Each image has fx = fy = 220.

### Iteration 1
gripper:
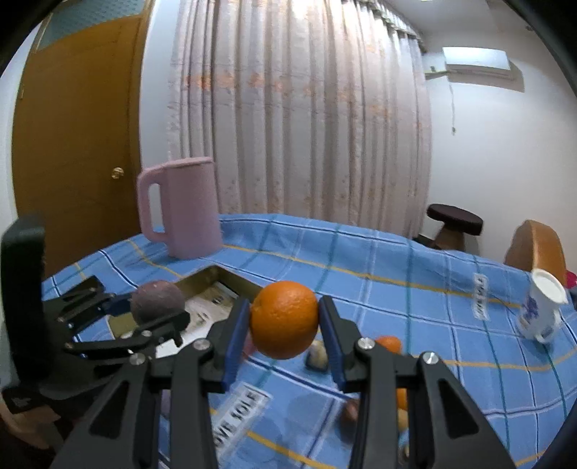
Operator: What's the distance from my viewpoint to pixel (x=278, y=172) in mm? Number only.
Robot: 1240
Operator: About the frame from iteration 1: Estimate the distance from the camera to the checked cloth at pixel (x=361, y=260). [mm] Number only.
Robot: 400

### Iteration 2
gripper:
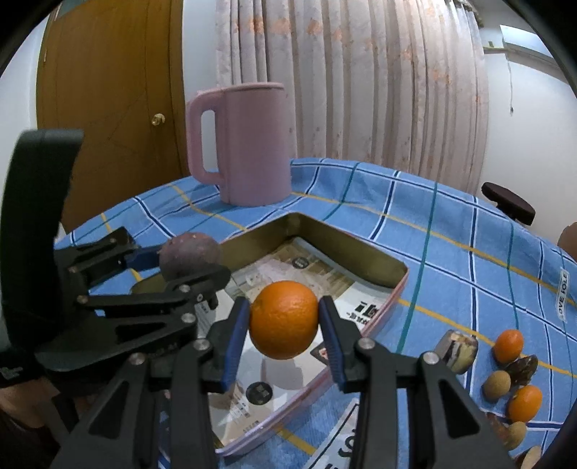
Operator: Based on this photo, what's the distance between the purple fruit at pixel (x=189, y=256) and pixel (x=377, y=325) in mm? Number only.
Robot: 140
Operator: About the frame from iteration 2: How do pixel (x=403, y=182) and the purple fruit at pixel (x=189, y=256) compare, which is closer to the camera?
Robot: purple fruit at pixel (x=189, y=256)
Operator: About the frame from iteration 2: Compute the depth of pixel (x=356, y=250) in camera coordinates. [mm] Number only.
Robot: 208
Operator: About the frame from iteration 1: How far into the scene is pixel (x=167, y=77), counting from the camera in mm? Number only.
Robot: 708
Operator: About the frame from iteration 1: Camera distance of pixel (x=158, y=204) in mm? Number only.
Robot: 1032
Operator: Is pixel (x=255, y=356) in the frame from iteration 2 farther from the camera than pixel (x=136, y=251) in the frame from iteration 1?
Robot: no
